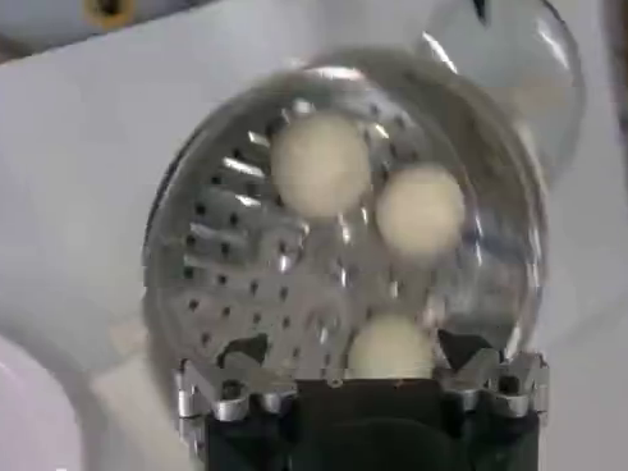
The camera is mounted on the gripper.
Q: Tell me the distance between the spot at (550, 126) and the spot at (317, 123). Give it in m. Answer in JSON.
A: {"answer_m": 0.443}
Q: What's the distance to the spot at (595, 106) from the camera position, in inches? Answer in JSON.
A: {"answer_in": 23.3}
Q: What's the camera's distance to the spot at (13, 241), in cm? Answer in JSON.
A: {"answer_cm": 39.2}
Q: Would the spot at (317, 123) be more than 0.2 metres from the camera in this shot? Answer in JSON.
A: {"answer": true}
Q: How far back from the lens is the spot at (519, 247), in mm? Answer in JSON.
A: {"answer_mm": 329}
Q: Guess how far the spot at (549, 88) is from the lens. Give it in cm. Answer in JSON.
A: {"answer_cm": 48.8}
